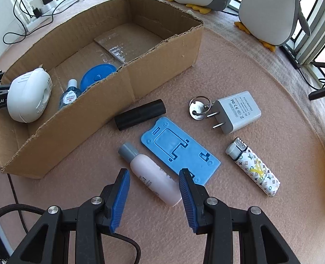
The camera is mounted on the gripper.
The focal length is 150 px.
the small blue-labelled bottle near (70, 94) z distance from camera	14.3 centimetres
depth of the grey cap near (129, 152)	13.2 centimetres
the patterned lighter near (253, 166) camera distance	13.2 centimetres
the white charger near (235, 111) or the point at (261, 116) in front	the white charger near (235, 111)
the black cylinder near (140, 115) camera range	14.7 centimetres
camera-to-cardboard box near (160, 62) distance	12.8 centimetres
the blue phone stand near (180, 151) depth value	14.2 centimetres
